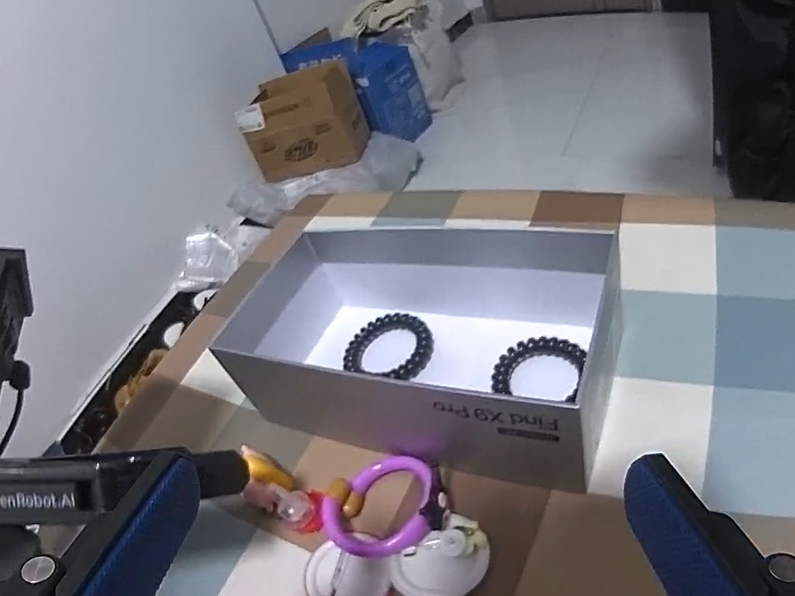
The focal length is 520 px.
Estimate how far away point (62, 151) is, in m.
0.845
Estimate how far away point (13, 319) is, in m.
0.192
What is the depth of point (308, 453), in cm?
26.0
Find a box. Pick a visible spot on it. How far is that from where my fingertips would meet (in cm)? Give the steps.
Where the fingertips would meet: pixel (419, 449), depth ~ 12.9 cm
Box: pixel (486, 291), depth ~ 27.7 cm
Ahead = object depth - fingertip depth = 27.7 - 12.9 = 14.8 cm
Right of the fingertips ~ 3.7 cm
Down from the fingertips ~ -4.5 cm
Distance = sqrt(ahead**2 + right**2 + down**2) = sqrt(14.8**2 + 3.7**2 + (-4.5)**2) = 15.9 cm
